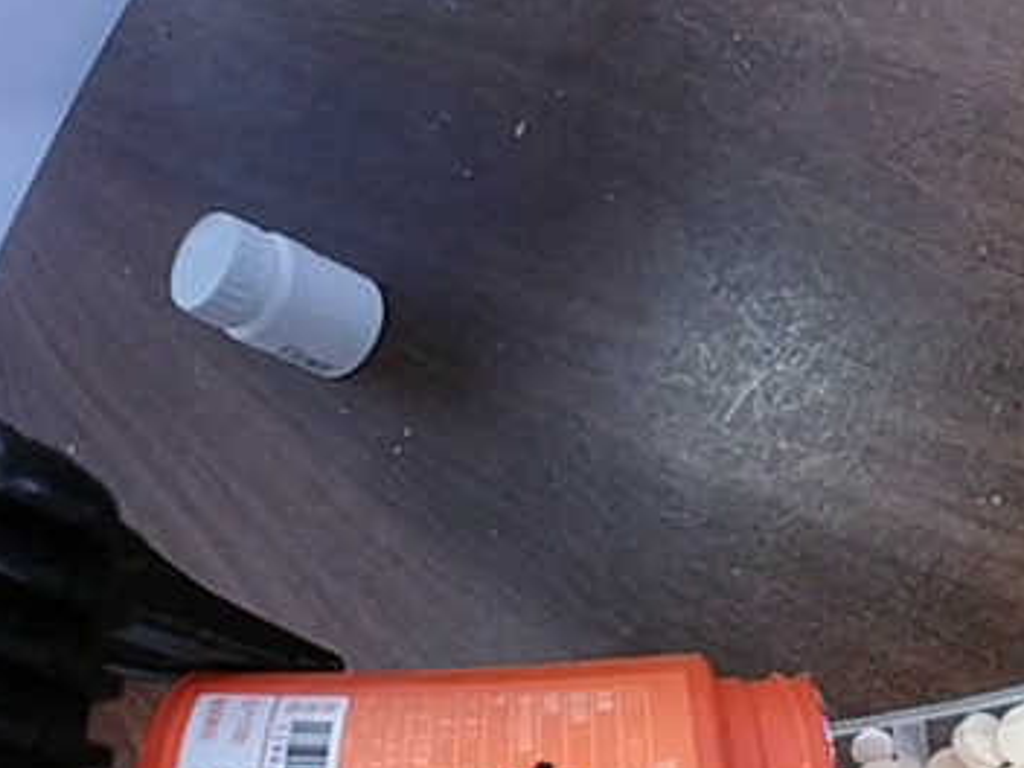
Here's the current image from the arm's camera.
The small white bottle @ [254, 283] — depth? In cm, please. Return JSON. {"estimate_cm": 26.0}
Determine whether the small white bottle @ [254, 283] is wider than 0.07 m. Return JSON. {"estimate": false}
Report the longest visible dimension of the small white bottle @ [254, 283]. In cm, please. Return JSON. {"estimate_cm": 6.6}
